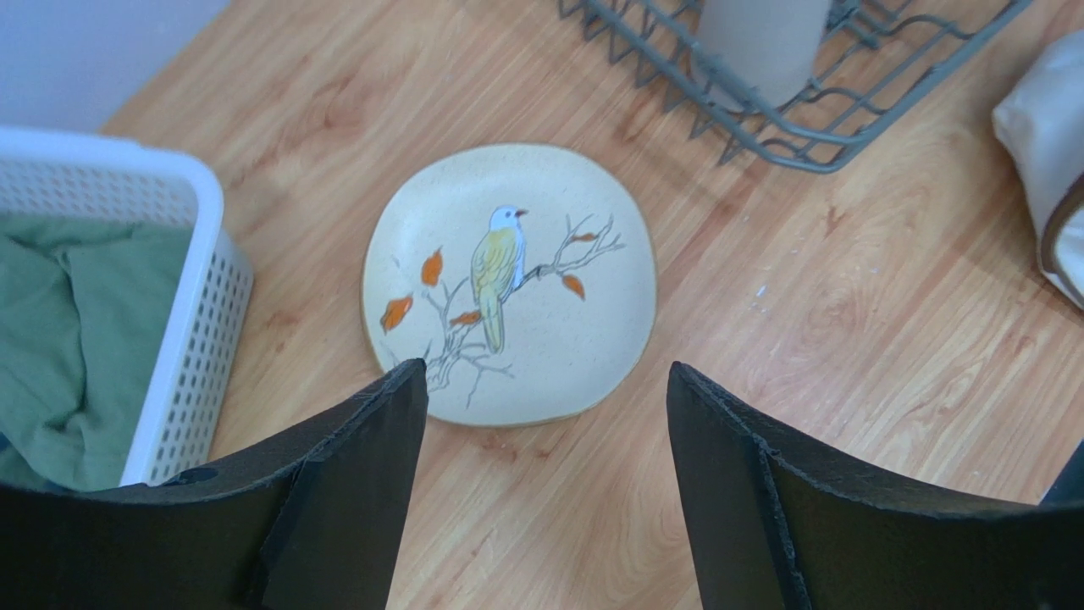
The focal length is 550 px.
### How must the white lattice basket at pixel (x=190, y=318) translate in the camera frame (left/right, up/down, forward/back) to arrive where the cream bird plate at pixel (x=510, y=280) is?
Right: 16.5 centimetres / up: 2.5 centimetres / forward: 9.0 centimetres

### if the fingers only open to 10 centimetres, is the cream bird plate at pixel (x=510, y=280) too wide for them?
Yes

